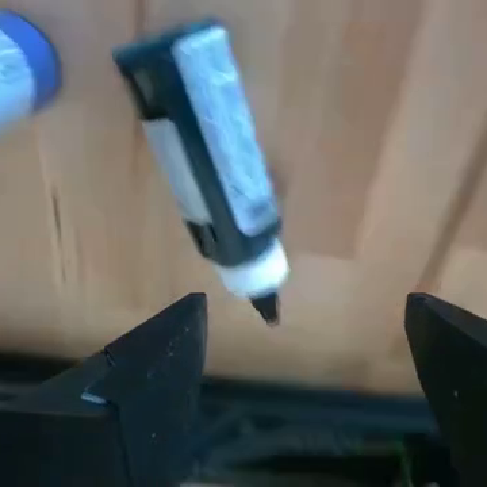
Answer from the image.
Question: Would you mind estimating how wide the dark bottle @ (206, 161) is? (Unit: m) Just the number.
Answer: 0.033

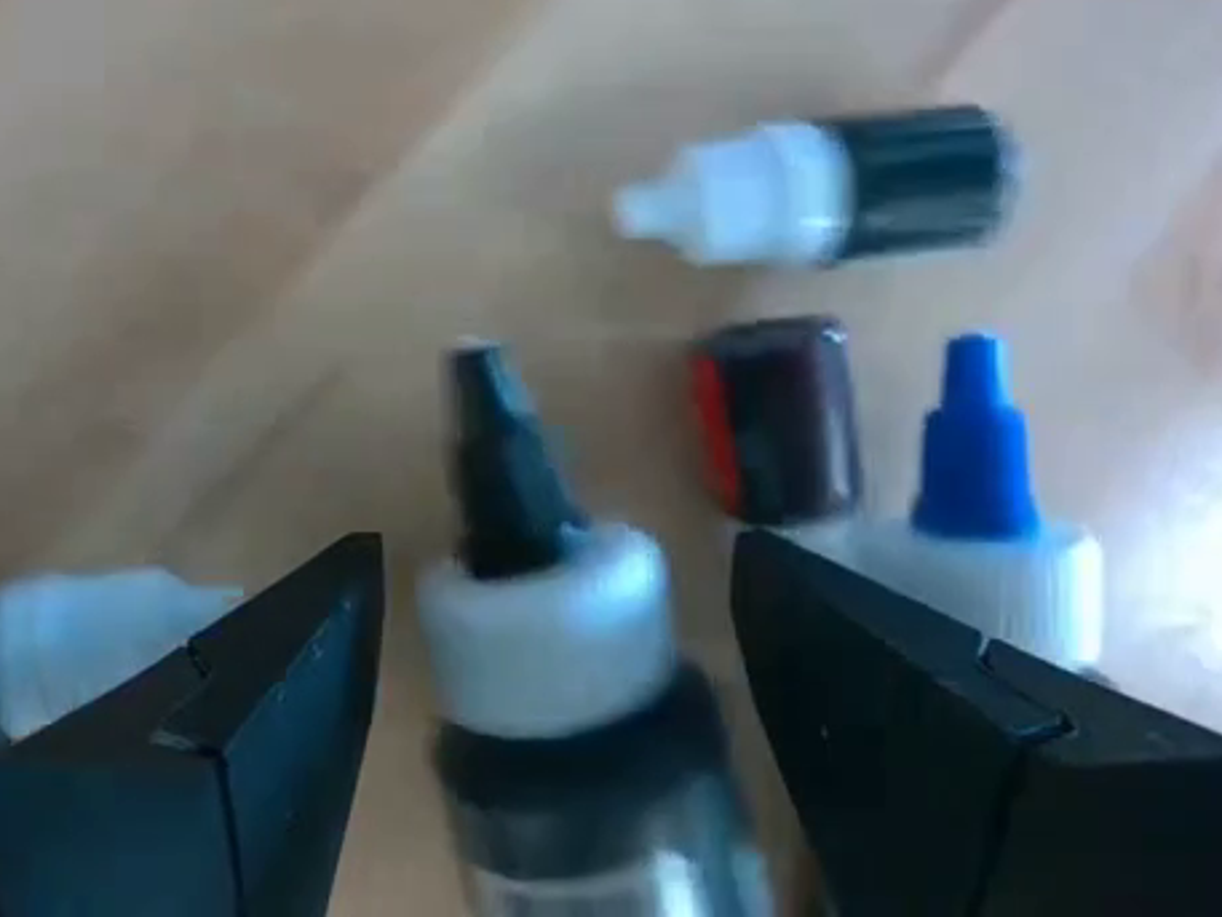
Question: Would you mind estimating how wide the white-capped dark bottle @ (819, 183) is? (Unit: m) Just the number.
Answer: 0.017

